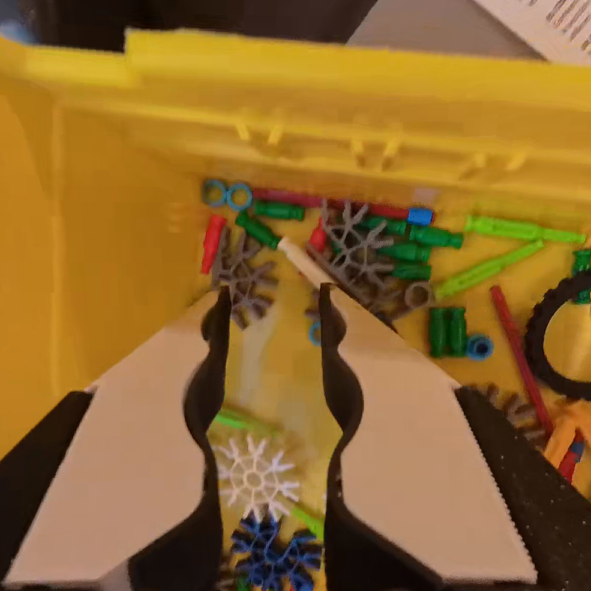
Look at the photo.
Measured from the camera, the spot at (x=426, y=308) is 17.2 cm away.
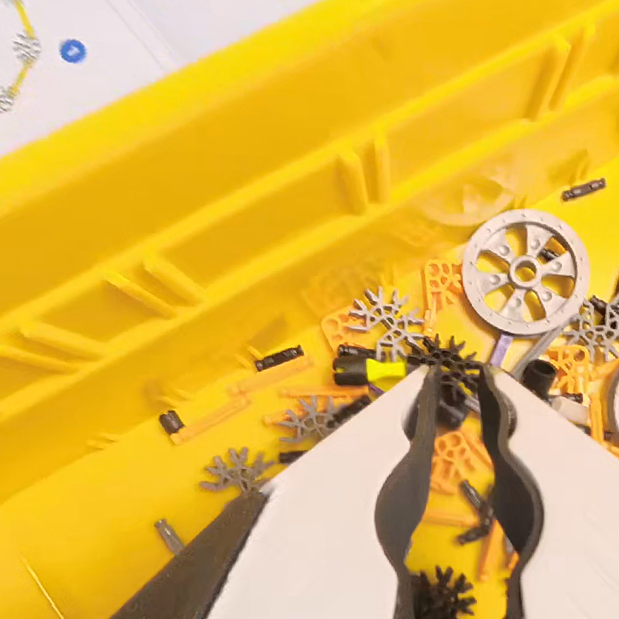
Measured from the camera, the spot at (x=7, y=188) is 9.6 cm away.
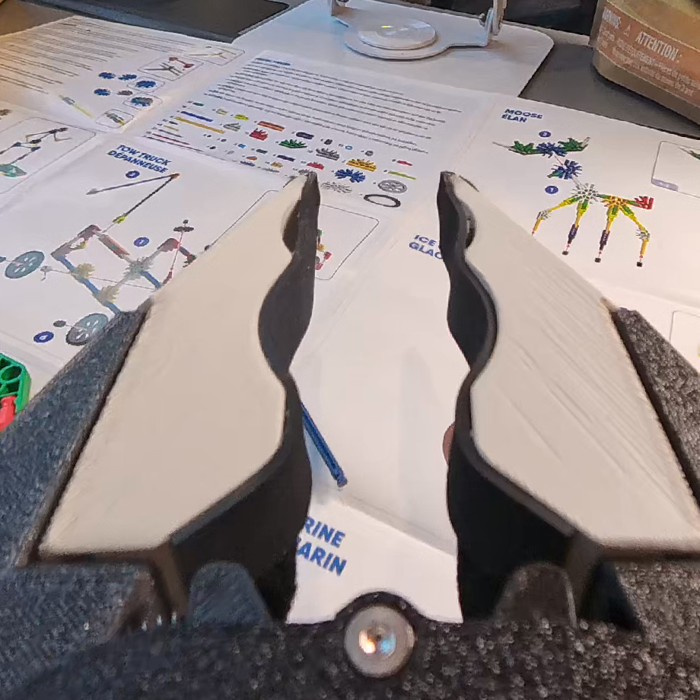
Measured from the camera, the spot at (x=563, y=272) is 10.0 cm away.
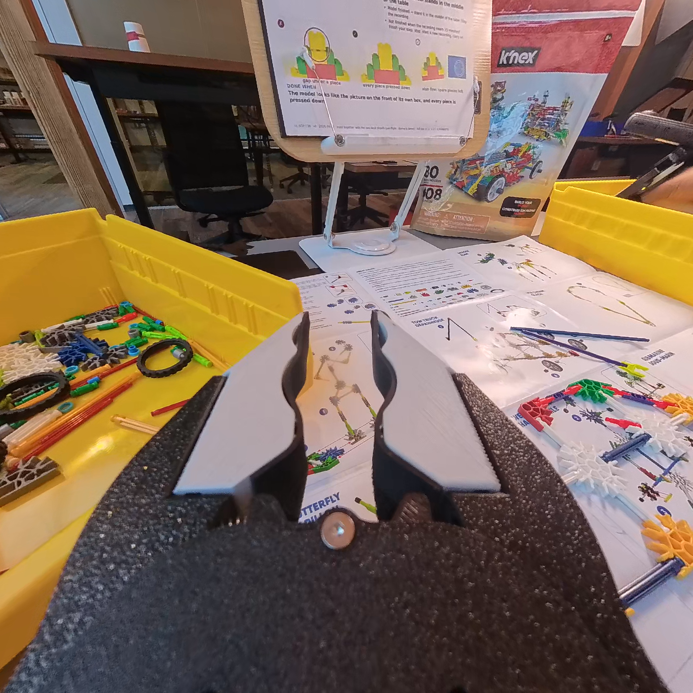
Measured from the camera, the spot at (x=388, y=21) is 34.4 cm away.
